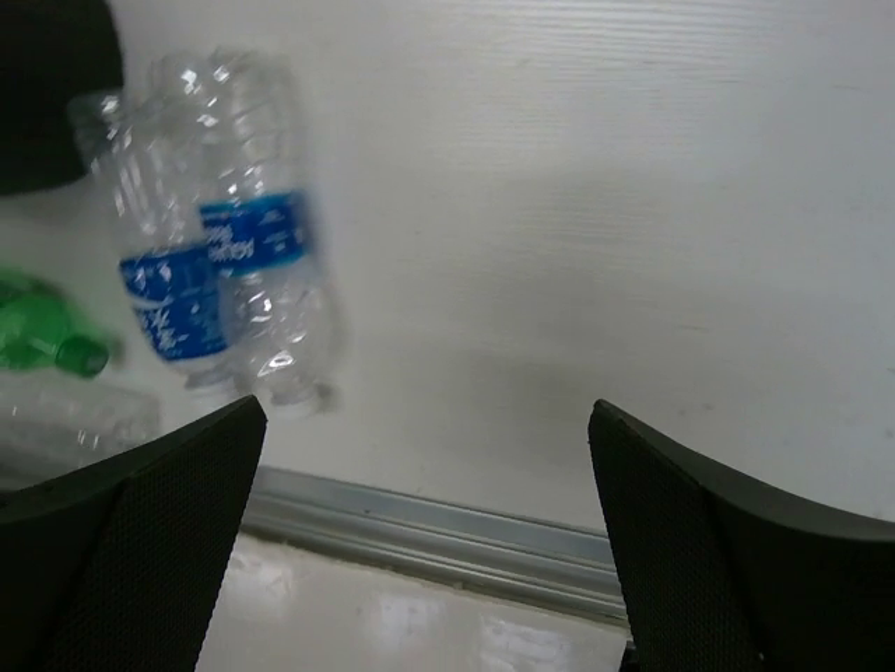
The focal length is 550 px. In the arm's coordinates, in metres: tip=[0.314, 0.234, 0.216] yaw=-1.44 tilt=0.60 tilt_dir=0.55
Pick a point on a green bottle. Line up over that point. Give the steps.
Green bottle: pixel (45, 332)
Going straight down, the gripper lands at: (527, 263)
Error right in the image ~ -0.344 m
Error up in the image ~ -0.063 m
Image right, in the arm's axes = (cos(yaw), sin(yaw)) = (cos(-1.44), sin(-1.44)) = (0.130, -0.991)
Image up, in the arm's axes = (-sin(yaw), cos(yaw)) = (0.991, 0.130)
Move = error right * image right + error up * image up = -0.344 * (0.130, -0.991) + (-0.063) * (0.991, 0.130) = (-0.107, 0.333) m
Goal = tip + move = (0.314, 0.234) + (-0.107, 0.333) = (0.207, 0.567) m
Distance to move = sqrt((-0.107)**2 + 0.333**2) = 0.350 m
Lined up already (within 0.02 m)? 0.350 >= 0.02, so no
